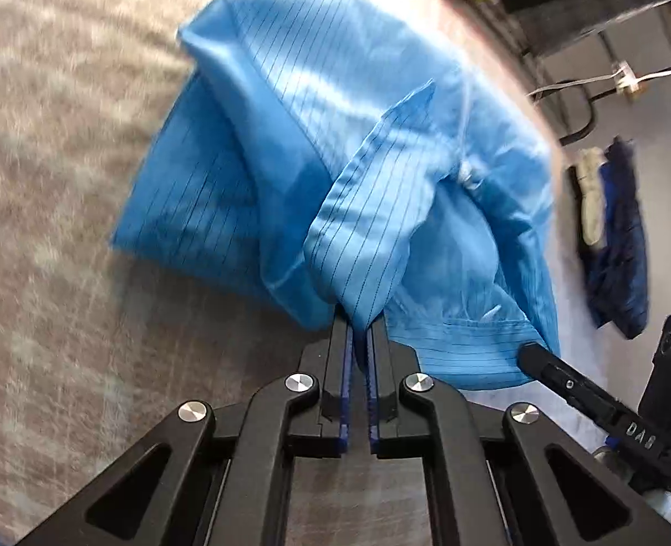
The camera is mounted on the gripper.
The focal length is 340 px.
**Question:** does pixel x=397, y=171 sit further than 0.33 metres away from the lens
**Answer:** no

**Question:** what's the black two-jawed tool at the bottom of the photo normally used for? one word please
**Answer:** gripping

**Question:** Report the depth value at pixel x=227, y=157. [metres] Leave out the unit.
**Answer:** 0.146

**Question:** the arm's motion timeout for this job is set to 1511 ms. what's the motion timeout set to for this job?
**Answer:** the motion timeout is set to 1511 ms.

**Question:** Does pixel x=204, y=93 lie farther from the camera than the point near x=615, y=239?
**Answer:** no

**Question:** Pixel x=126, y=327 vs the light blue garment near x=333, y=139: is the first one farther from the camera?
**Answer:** no

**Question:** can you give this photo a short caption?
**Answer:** gripper holding striped blue fabric

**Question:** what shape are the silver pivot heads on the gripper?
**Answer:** round, like flat discs

